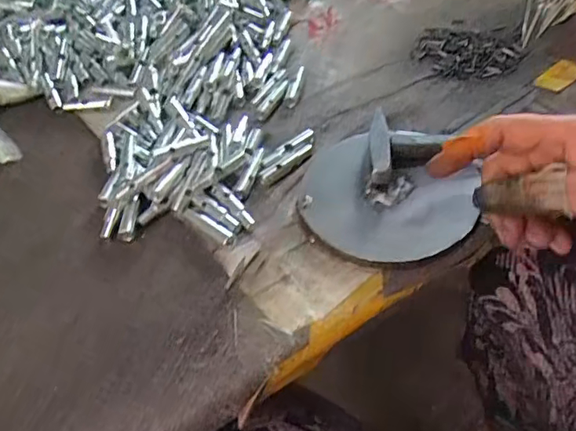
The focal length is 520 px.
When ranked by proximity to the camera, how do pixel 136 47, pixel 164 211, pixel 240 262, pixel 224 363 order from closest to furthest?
pixel 224 363
pixel 240 262
pixel 164 211
pixel 136 47

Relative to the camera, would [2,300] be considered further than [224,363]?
Yes

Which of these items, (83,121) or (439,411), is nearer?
(83,121)

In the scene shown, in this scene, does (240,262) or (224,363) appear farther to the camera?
(240,262)

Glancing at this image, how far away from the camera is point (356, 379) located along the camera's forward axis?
0.765 m

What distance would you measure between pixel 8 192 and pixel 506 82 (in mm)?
447

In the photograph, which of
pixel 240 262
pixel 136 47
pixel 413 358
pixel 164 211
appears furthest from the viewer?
pixel 413 358

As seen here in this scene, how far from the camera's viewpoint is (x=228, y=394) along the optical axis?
0.990ft

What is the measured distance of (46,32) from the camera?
0.581 m

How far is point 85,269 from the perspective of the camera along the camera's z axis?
14.79 inches

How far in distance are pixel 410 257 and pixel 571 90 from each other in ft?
0.741

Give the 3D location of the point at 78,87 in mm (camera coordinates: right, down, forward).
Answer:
(-218, -133, 540)

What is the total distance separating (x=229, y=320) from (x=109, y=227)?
0.132 metres

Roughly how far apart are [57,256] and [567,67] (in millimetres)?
449

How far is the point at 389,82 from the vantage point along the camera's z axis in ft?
1.545

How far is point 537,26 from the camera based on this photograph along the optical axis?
494 millimetres

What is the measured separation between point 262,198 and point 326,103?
122 millimetres

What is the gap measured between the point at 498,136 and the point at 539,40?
0.746ft

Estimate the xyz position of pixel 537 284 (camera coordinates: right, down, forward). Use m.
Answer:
(0.225, 0.062, 0.467)

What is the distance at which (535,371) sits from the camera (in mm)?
475

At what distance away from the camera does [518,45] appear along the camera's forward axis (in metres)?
0.480

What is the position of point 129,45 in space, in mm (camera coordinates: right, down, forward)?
(-163, -176, 534)

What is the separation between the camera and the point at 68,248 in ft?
1.287
